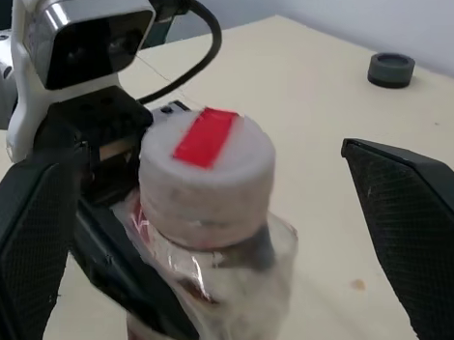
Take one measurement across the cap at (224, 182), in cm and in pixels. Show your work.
True span ≈ 3.8 cm
Opposite edges: (139, 174), (272, 187)
Apparent span = √((272 - 139)² + (187 - 174)²) = 134 px
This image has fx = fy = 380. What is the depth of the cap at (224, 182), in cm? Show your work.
Depth = focal length · true span / apparent span = 380 · 3.8 / 134 = 10.8 cm
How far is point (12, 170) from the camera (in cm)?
7.8
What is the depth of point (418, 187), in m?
0.07
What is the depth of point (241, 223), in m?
0.11
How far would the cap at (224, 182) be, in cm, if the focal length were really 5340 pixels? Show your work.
Depth = focal length · true span / apparent span = 5340 · 3.8 / 134 = 151.4 cm
